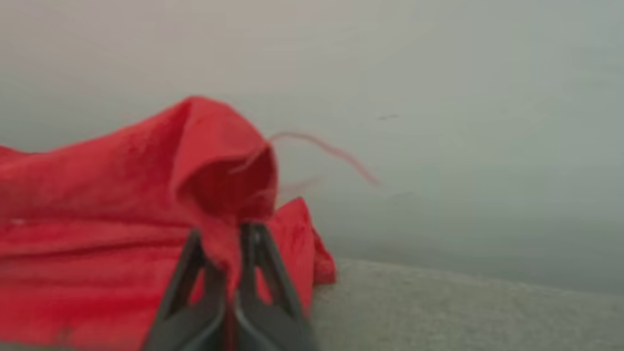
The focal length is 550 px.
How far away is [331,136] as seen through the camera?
0.348m

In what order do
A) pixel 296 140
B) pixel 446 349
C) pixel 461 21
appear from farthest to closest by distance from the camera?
pixel 296 140, pixel 461 21, pixel 446 349

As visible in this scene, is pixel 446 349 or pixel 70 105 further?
pixel 70 105

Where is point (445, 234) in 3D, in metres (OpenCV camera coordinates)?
(0.091, 0.041, 0.394)

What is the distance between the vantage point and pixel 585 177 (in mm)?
354

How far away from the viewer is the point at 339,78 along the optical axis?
1.048 feet

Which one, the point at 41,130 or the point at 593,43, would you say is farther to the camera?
the point at 41,130

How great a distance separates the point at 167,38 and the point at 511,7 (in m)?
0.181

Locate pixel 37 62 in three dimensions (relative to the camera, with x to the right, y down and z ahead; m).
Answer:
(-0.173, -0.073, 0.324)

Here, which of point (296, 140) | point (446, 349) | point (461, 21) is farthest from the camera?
point (296, 140)

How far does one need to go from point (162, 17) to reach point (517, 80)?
0.197 meters

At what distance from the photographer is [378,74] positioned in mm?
317

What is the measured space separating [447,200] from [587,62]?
11.5 cm

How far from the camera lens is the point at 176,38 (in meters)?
0.309

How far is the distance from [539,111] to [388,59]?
90mm

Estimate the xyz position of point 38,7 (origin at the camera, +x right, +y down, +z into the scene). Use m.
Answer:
(-0.159, -0.099, 0.300)

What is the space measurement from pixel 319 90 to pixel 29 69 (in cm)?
18.5

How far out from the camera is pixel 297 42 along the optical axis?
307mm

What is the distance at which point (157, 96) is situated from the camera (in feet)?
1.100

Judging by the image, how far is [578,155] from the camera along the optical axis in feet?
1.125

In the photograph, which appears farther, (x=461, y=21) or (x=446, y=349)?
(x=461, y=21)

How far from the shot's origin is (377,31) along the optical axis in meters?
0.300

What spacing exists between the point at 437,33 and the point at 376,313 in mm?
153
